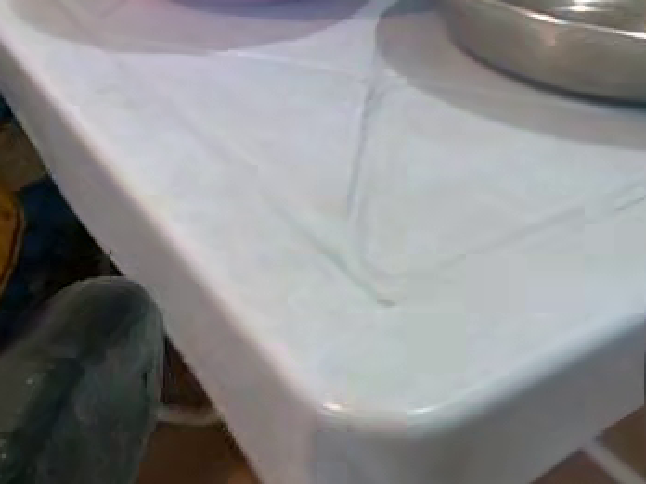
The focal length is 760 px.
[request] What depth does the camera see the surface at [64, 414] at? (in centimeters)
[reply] 6.8 cm
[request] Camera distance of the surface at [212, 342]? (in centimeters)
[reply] 18.6 cm
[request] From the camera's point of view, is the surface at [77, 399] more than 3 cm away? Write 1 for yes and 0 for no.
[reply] 1
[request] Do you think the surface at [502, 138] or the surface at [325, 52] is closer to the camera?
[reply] the surface at [502, 138]
